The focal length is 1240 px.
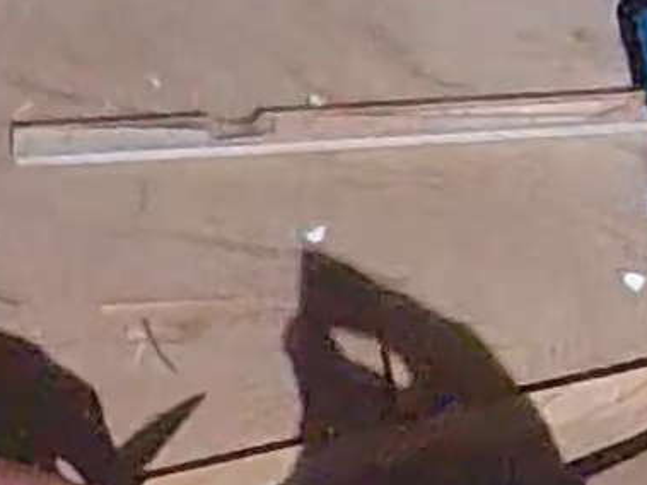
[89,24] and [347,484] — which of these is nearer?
[347,484]

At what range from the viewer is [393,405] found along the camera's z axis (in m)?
0.628

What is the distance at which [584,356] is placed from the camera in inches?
24.90

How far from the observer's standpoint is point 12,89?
0.685 m

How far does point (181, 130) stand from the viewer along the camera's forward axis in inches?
26.84

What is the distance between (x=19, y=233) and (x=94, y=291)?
0.052m

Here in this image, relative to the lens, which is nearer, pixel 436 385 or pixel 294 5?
pixel 436 385

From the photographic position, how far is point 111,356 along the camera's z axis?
64.5 cm

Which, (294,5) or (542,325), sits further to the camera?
(294,5)

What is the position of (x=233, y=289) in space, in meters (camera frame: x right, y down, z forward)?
(-0.047, 0.025, 0.654)

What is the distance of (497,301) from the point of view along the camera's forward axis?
25.36 inches

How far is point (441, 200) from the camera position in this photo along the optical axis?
2.177ft

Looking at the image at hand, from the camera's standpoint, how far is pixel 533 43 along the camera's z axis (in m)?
0.696

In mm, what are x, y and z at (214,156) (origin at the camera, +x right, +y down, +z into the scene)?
(-59, -46, 677)

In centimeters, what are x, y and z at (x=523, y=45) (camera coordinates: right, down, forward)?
(11.2, -10.9, 69.5)

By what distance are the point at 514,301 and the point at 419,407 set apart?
0.250 ft

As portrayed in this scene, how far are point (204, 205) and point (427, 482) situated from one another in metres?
0.190

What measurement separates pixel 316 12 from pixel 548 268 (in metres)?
0.198

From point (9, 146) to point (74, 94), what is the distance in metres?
0.045

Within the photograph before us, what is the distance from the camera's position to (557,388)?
0.627 m

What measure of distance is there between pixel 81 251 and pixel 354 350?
154 mm
